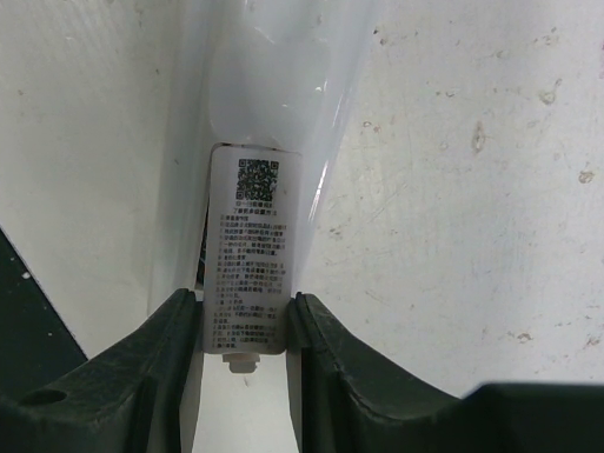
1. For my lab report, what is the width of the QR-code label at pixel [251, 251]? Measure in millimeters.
23 millimeters
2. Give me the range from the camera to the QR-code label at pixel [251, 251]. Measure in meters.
0.136 meters
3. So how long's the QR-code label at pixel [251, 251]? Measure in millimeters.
55 millimeters
